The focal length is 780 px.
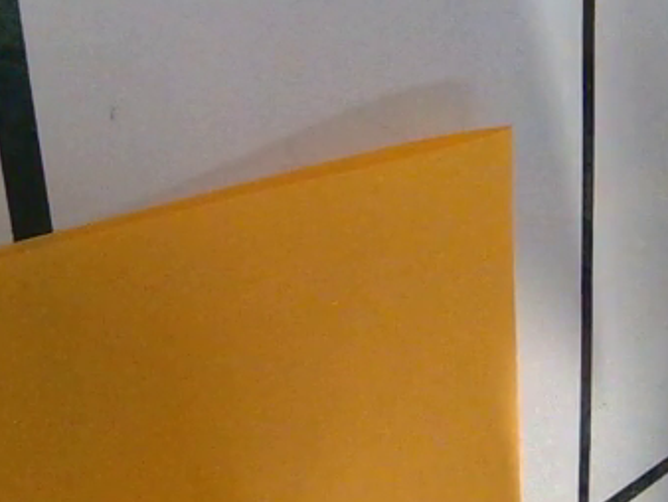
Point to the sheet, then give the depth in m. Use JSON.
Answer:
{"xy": [165, 404], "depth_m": 0.077}

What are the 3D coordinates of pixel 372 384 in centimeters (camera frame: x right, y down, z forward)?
(0.5, 1.7, 9.8)

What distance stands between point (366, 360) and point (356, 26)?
40 millimetres

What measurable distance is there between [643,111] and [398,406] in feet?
0.271

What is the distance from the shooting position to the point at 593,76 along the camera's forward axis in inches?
5.46

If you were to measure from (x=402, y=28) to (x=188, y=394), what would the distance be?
55 millimetres

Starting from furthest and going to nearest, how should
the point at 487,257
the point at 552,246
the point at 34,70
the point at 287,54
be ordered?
the point at 552,246 > the point at 487,257 > the point at 287,54 > the point at 34,70

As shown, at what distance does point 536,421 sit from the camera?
0.440 feet

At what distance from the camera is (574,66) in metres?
0.134

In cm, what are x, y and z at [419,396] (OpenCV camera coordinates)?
(1.1, 1.9, 10.4)

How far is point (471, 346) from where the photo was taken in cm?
11.1

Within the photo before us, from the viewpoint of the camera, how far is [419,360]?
10.4 centimetres

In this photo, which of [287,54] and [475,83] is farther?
[475,83]

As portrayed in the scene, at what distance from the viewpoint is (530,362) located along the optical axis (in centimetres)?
13.2

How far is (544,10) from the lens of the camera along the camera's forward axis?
12.7 centimetres

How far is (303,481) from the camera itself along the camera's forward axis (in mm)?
91

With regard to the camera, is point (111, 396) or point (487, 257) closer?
point (111, 396)
